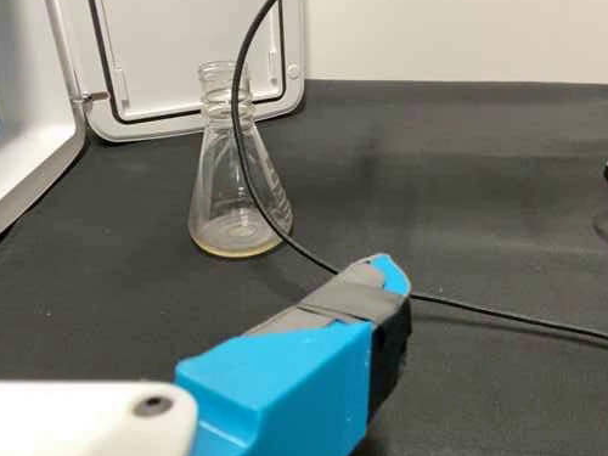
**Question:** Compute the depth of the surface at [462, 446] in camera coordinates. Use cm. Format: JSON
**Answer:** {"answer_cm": 25}

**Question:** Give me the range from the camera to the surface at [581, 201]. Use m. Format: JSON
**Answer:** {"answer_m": 0.46}

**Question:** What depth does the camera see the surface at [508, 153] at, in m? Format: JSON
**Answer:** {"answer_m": 0.55}

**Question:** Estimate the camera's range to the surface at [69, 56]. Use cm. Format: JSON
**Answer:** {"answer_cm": 55}

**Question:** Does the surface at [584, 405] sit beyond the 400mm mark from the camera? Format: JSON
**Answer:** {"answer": false}

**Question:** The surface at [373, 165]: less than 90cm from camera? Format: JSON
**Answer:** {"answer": true}

